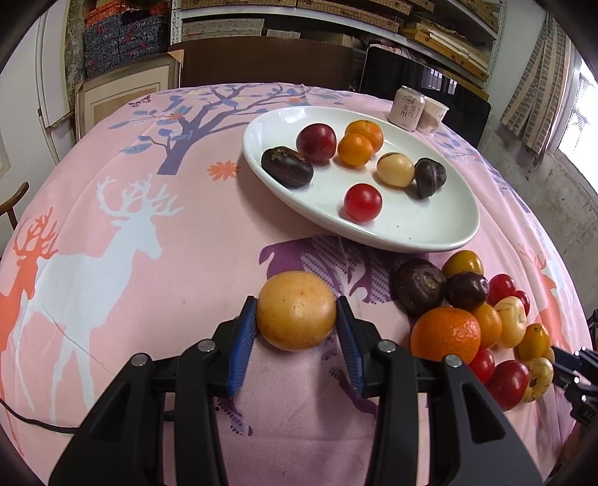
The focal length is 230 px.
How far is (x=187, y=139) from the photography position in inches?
9.64

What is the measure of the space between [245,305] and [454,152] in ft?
1.651

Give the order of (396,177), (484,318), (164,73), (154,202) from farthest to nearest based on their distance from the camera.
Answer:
(164,73) → (396,177) → (154,202) → (484,318)

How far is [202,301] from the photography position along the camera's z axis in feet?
0.416

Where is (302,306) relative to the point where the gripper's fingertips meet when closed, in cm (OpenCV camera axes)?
(0.4, -0.7, -2.5)

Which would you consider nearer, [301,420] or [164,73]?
[301,420]

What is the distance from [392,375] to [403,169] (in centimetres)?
19.5

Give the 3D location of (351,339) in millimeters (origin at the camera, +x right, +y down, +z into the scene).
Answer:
(23, 38, 86)

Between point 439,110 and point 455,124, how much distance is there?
109.2 cm

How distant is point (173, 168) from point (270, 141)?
104mm

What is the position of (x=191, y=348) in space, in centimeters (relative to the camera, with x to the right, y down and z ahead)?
(-3.9, 3.9, 7.5)

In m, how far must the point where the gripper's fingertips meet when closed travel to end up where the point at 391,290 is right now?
0.071

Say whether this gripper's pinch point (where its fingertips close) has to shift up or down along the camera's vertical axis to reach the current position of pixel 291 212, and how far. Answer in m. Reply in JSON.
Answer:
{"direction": "up", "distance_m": 0.062}

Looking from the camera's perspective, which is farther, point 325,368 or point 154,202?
point 154,202

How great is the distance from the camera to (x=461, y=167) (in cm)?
32.5

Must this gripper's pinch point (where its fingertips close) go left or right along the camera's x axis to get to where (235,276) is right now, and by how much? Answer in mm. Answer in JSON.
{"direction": "left", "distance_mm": 38}

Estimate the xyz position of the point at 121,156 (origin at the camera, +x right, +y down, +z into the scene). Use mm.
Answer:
(-216, -112, 208)

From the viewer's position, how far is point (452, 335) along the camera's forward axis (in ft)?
0.306

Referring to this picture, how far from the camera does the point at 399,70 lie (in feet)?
6.116

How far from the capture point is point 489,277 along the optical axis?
171 mm

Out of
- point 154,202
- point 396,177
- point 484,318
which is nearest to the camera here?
point 484,318

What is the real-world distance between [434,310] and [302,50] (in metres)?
1.171

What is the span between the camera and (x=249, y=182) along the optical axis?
0.201 metres

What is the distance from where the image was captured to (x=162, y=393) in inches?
2.49

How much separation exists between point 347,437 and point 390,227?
0.156 meters

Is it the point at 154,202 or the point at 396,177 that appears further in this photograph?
the point at 396,177

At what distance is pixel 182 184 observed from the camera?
0.190 m
